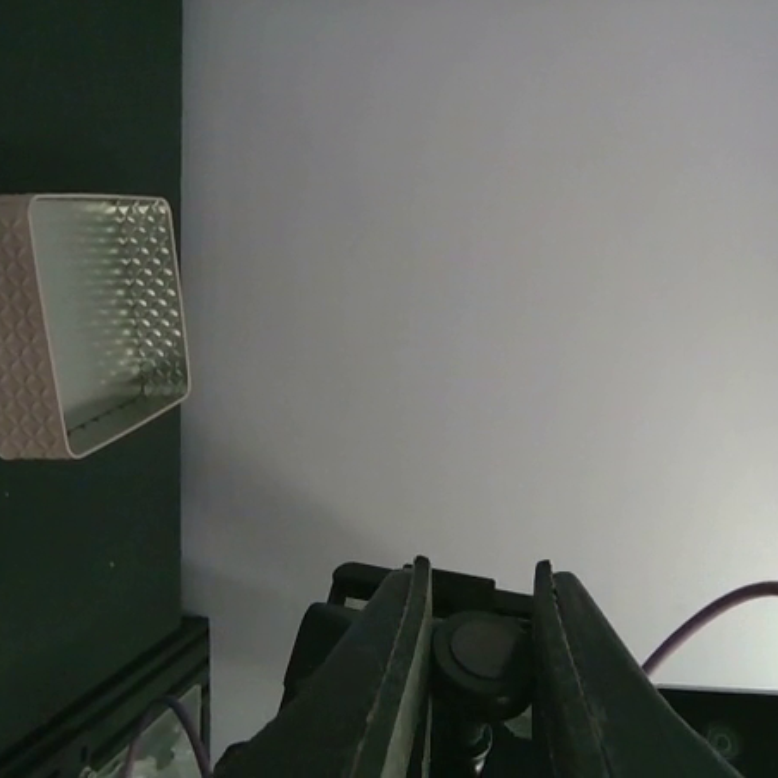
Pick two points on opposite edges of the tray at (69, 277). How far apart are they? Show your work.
Actual size: about 19.3 cm
Edges: (57, 195), (88, 453)
Apparent size = sqrt((88 - 57)^2 + (453 - 195)^2) = 260 px
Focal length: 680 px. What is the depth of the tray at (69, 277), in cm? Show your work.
Distance from the camera = focal length * actual size / apparent size = 680 * 19.3 / 260 = 50.5 cm
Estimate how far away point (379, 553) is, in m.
0.718
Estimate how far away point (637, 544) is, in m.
0.699
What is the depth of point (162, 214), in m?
0.557
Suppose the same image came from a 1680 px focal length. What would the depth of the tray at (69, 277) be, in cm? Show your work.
Distance from the camera = focal length * actual size / apparent size = 1680 * 19.3 / 260 = 124.7 cm
